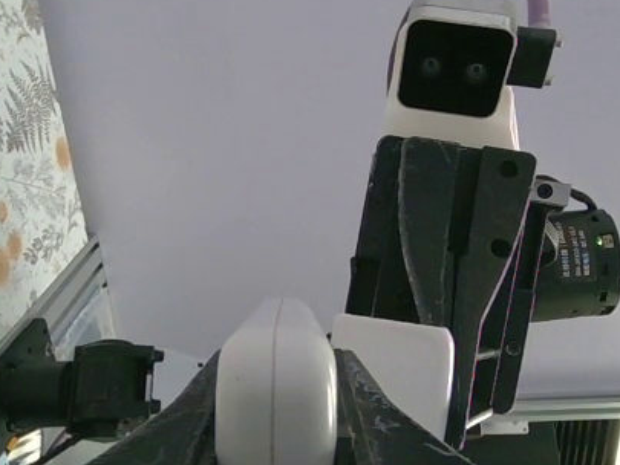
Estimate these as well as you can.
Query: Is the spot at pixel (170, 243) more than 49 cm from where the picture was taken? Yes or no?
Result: yes
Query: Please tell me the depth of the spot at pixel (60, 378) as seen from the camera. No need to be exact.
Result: approx. 59 cm
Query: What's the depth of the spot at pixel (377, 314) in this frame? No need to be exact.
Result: approx. 26 cm
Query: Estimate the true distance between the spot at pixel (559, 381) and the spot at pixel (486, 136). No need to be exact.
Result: approx. 79 cm
